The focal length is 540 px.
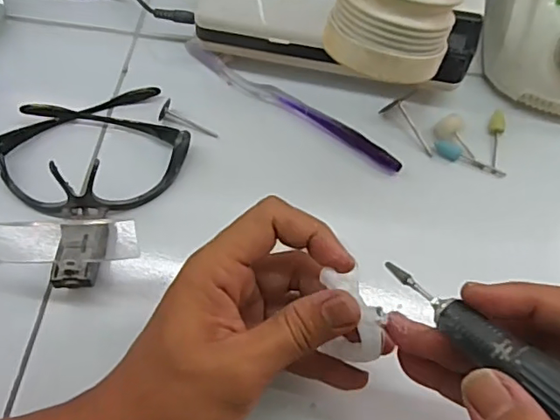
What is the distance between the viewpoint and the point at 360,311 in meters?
0.258

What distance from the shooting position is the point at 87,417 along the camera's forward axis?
0.250 meters

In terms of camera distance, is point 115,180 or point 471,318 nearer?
point 471,318

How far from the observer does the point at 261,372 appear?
24.6 cm

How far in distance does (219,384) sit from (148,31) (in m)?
0.305

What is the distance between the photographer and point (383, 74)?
268 mm

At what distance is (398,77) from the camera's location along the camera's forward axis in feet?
0.882

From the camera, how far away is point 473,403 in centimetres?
21.3

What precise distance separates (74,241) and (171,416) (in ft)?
0.478

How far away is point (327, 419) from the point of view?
0.311 meters

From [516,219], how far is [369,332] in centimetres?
17.1

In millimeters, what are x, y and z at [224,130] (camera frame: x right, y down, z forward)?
(-42, -58, 386)

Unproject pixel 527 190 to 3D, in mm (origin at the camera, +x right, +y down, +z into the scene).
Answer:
(165, -14, 381)

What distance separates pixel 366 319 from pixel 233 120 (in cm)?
19.0

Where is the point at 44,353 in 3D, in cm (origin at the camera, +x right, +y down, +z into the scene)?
(-14.4, 8.7, 31.8)

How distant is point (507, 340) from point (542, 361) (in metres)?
0.014

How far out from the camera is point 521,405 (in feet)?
0.678

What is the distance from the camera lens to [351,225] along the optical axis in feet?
1.221

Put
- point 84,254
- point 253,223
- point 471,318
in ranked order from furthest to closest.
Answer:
point 84,254 > point 253,223 > point 471,318

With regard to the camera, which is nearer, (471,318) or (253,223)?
(471,318)

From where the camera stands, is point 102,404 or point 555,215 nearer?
point 102,404

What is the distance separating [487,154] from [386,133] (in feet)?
0.228

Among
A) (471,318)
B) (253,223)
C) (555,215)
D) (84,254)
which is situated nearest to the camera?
(471,318)
